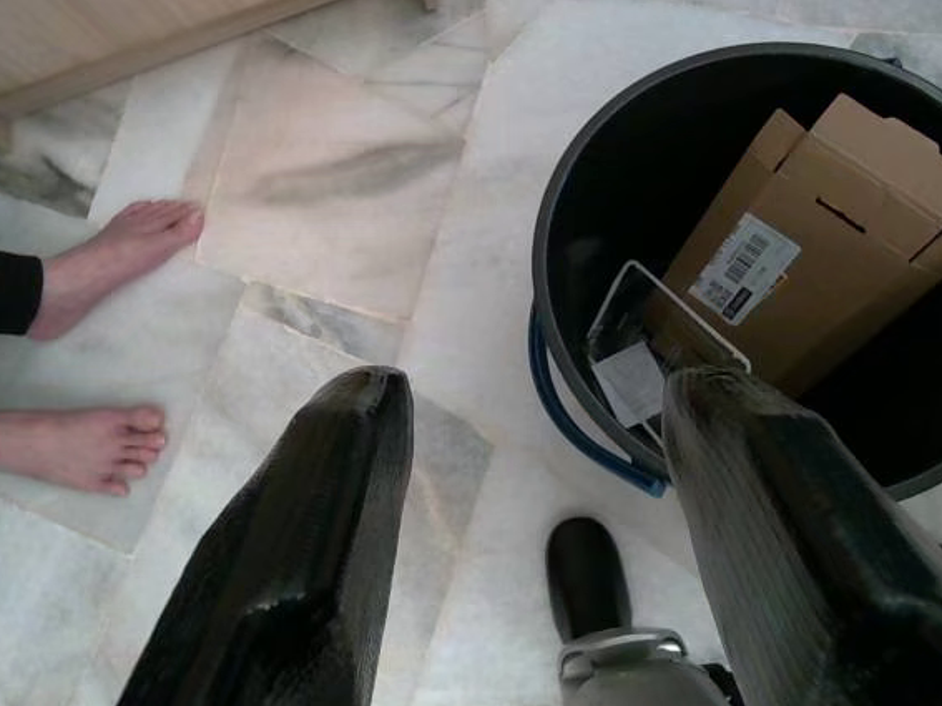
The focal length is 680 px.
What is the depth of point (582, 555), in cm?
61.8
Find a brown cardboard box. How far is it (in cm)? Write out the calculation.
Position in the image: (821, 238)
Opposite edges: (724, 335), (923, 136)
Span in pixels = sqrt((923 - 724)^2 + (335 - 136)^2) = 281 px
Real span ≈ 21.4 cm
Distance = focal length * real span / span in pixels = 680 * 21.4 / 281 = 51.8 cm
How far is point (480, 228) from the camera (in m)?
0.740
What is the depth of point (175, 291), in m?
0.776
